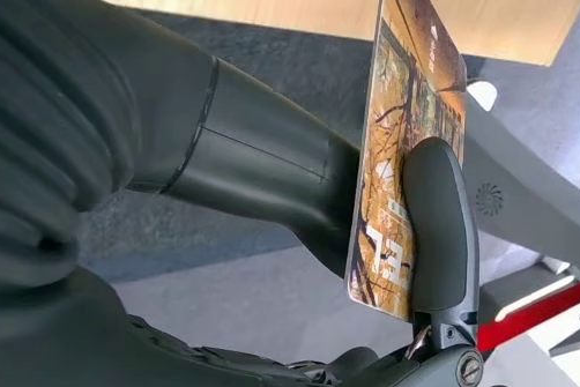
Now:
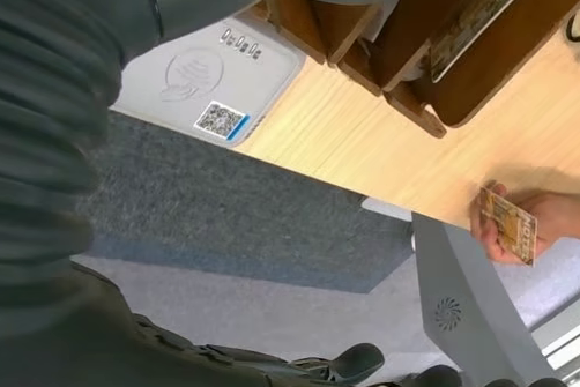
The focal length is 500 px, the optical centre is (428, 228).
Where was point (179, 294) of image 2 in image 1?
[233, 285]
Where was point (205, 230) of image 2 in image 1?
[228, 214]
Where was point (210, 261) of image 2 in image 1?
[247, 243]
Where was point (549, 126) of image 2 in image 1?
out of view
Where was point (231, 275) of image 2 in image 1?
[273, 250]
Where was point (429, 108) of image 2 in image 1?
out of view
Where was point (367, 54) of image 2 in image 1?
out of view
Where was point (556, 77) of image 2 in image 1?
out of view
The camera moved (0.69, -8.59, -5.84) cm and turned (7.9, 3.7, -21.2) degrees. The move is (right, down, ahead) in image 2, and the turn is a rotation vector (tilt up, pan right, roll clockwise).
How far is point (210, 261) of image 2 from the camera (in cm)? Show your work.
Match in image 1: (247, 243)
Lens distortion: small
Corrected for the turn = (247, 243) rotated by (-7.9, -3.7, 21.2) degrees = (204, 237)
Disparity in y = 237 - 261 = -24 px
Pixels from centre = 237 - 228 = 9 px
Depth = (focal length · move down - pixels from centre · move ahead) / disparity = (500 · (-8.59) - 9 · (-5.84)) / (-24) = (-4295 - (-52.56)) / (-24) = -4242.44 / (-24) = 176.8 cm
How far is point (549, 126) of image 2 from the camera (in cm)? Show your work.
Match in image 1: out of view, so can't triangulate
Estimated depth ≈ 45.6 cm
